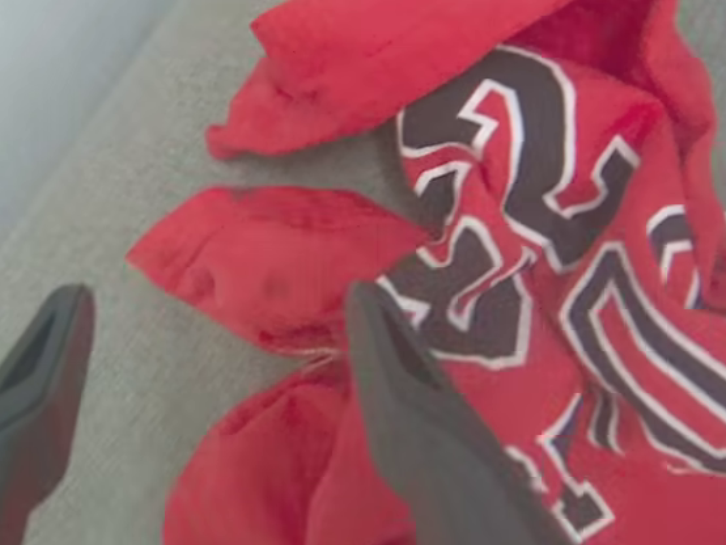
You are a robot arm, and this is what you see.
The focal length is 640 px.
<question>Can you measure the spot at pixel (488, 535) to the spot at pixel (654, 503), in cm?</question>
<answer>14.1cm</answer>
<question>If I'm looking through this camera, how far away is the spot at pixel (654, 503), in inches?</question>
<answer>7.4in</answer>
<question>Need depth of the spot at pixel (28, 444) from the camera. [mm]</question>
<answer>73mm</answer>
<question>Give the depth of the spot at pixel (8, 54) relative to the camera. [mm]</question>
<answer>337mm</answer>
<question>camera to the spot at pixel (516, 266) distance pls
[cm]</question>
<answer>18.3cm</answer>
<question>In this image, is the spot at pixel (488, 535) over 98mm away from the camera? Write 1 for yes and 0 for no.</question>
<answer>0</answer>
